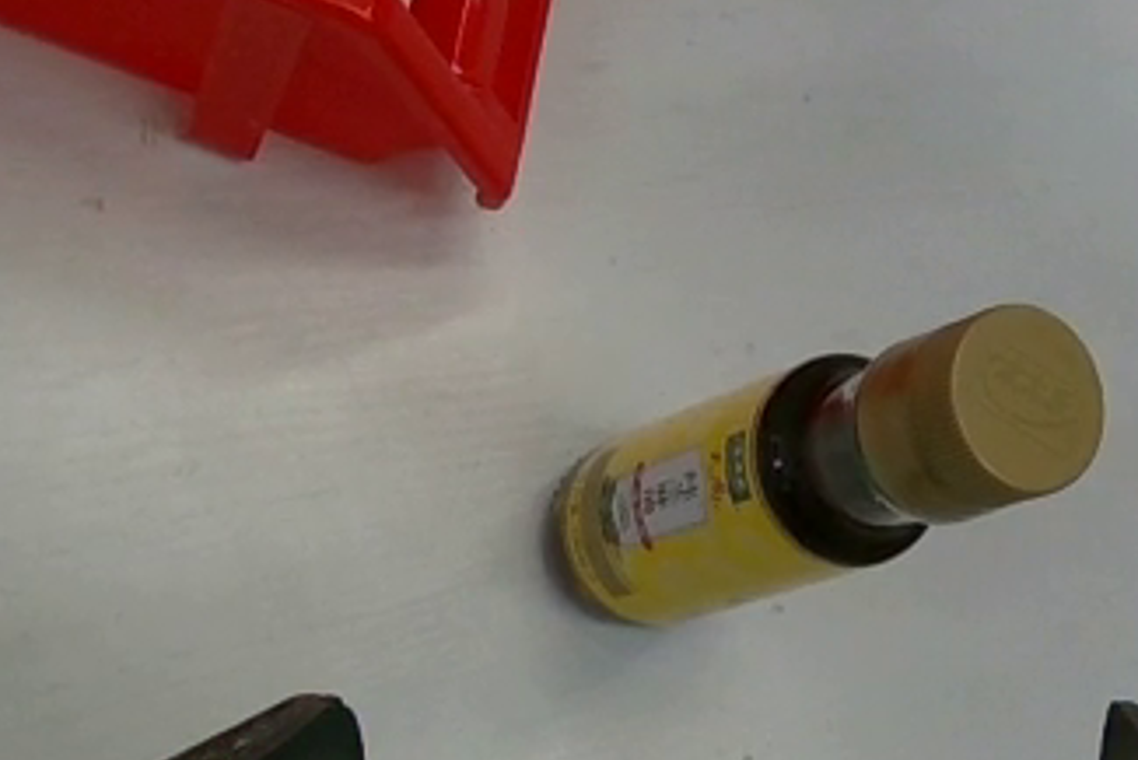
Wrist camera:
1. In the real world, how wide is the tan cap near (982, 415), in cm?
3.6 cm.
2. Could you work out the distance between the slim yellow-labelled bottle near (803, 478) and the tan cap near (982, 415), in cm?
4.2 cm.
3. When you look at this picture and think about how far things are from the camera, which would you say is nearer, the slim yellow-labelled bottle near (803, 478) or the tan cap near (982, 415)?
The tan cap.
